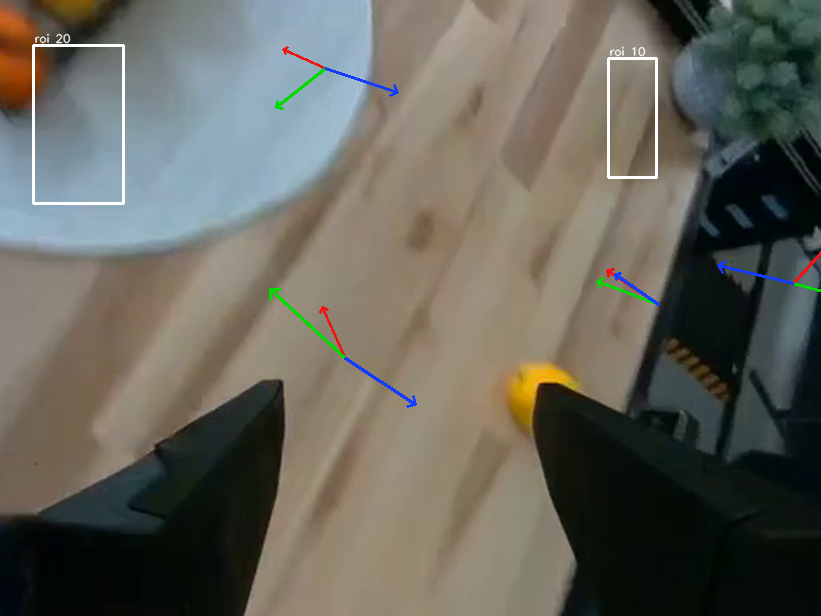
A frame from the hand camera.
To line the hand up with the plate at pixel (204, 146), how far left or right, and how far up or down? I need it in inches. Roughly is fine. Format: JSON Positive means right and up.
{"right_in": -4, "up_in": 1}
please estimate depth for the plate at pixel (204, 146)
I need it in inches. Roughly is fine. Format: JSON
{"estimate_in": 13}
